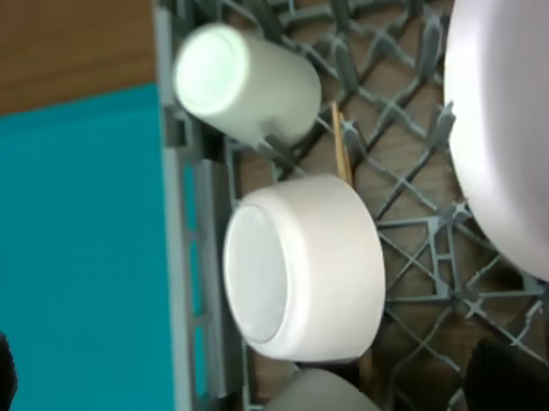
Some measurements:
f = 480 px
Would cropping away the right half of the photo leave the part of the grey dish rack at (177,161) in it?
Yes
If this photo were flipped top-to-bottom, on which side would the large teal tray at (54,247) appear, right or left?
Left
